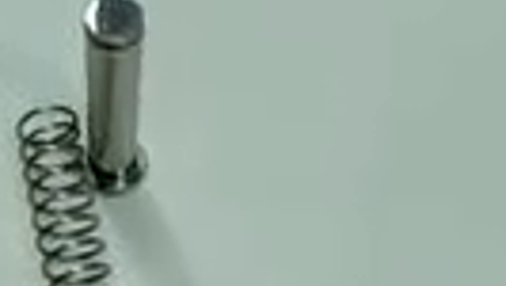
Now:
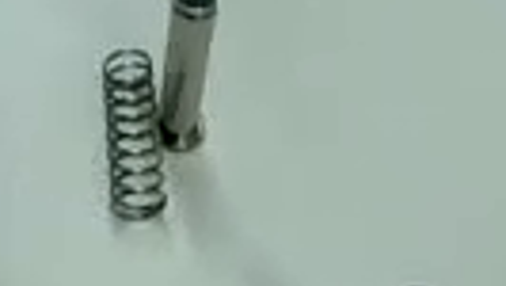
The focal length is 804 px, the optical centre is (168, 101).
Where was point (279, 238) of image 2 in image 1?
[40, 25]
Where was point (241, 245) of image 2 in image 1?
[2, 37]
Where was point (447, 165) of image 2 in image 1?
out of view
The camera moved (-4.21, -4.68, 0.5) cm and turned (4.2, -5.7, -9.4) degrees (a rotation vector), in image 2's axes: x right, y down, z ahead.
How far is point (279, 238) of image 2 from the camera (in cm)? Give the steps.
Match in image 1: (40, 25)
Lens distortion: small
Without the rotation = (40, 25) rotated by (-4.2, 5.7, 9.4) degrees = (130, 71)
Parallax in y = 71 − 238 = -167 px
Pixels from centre = 71 − 101 = -30 px
Depth = (focal length × move down − pixels from centre × move ahead) ÷ parallax = (804 × (-4.68) − (-30) × 0.5) ÷ (-167) = (-3762.72 − (-15)) ÷ (-167) = -3747.72 ÷ (-167) = 22.4 cm
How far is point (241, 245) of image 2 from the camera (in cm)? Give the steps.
Match in image 1: (2, 37)
Lens distortion: small
Without the rotation = (2, 37) rotated by (-4.2, 5.7, 9.4) degrees = (92, 77)
Parallax in y = 77 − 245 = -168 px
Pixels from centre = 77 − 101 = -24 px
Depth = (focal length × move down − pixels from centre × move ahead) ÷ parallax = (804 × (-4.68) − (-24) × 0.5) ÷ (-168) = (-3762.72 − (-12)) ÷ (-168) = -3750.72 ÷ (-168) = 22.3 cm
